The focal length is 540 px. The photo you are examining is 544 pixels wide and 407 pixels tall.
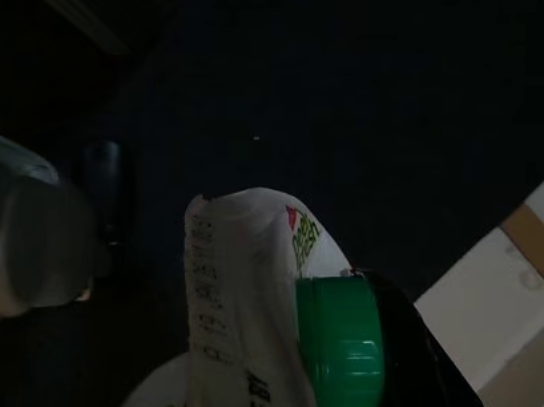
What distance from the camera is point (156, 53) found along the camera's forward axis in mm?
635

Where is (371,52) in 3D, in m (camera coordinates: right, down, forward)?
(0.124, -0.188, 0.670)

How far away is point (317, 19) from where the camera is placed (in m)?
0.66

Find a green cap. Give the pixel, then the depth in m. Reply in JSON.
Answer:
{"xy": [339, 357], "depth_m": 0.071}

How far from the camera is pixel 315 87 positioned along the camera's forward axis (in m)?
0.67

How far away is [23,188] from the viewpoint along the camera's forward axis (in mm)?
281

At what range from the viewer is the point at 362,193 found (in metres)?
0.69

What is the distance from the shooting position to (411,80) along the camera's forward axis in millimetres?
680

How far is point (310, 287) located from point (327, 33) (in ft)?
2.05

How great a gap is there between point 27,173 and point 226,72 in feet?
1.25

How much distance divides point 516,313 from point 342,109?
0.37 meters

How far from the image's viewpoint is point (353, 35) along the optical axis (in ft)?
2.18

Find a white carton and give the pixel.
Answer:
(245, 338)

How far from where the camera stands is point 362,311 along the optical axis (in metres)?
0.07

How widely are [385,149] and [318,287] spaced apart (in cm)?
62.8

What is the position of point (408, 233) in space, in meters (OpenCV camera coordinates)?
(0.178, 0.038, 0.702)
